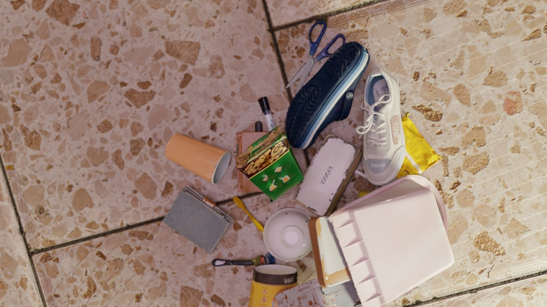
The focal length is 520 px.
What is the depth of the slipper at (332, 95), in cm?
108.7
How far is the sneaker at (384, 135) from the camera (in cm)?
105.4
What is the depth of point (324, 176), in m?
1.075
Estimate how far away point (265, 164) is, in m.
0.996
